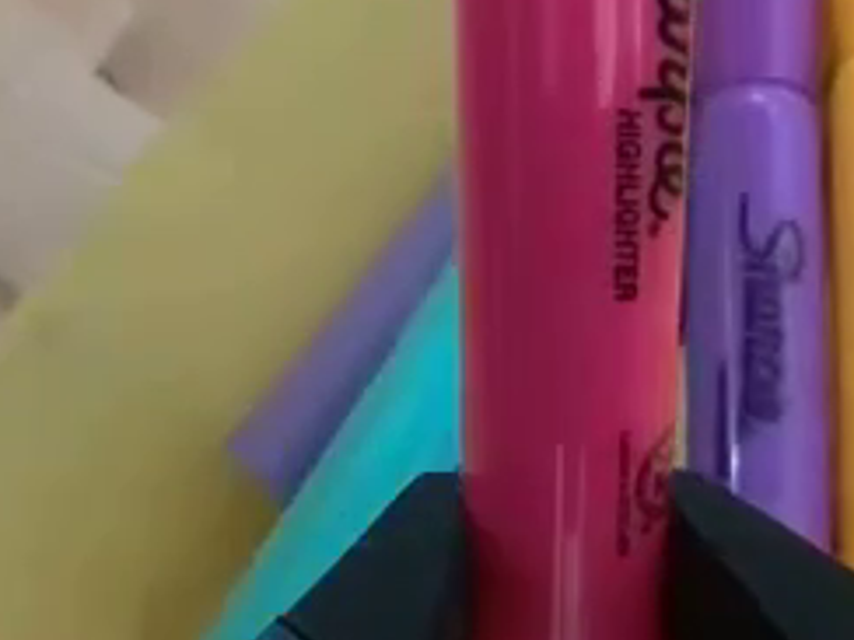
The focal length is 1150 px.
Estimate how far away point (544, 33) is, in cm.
8.2
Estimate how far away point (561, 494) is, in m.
0.090
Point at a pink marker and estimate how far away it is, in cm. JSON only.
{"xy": [568, 176], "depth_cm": 8.4}
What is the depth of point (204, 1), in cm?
20.2
